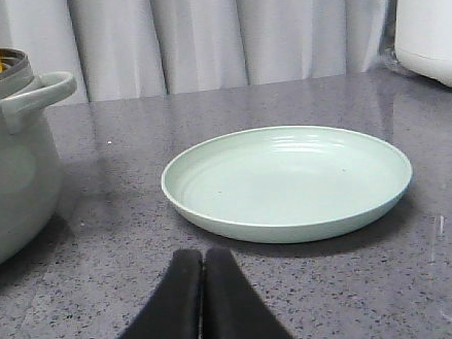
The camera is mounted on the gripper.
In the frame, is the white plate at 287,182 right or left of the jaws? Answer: Right
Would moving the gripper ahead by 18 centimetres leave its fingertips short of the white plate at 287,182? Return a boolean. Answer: True
